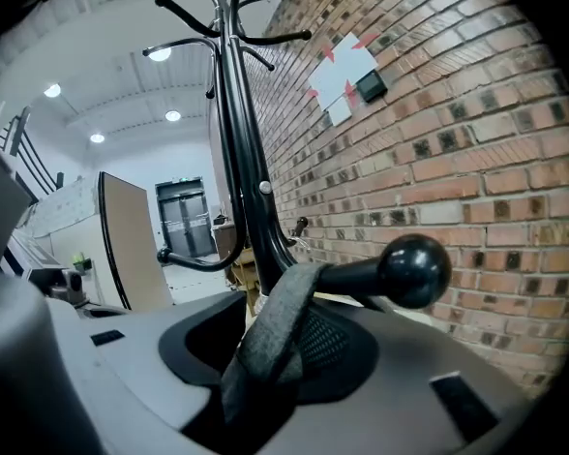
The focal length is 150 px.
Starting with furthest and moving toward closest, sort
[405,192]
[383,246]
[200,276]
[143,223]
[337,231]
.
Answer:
[200,276] > [143,223] > [337,231] > [383,246] > [405,192]

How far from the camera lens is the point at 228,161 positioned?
134 mm

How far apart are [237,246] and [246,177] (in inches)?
2.79

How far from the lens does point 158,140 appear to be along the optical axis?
3635 millimetres

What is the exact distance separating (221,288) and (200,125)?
5.509 meters

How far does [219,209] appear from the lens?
4565 mm

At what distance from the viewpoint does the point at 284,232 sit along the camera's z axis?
1.069 meters

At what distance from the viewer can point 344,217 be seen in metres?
0.586

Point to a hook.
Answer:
(411, 271)

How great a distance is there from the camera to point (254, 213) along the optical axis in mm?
133

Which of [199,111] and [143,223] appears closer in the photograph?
[143,223]

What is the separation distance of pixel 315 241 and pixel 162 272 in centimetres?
213.0

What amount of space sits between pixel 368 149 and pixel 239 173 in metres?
0.476

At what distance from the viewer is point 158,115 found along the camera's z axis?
3.308m

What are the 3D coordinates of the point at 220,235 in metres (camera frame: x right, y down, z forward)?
(-0.883, 0.117, 1.895)

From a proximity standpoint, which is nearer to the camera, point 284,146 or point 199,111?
point 284,146

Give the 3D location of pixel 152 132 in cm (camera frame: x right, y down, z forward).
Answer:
(-475.0, -347.6, 350.4)

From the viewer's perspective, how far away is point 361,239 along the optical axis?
53.5 cm
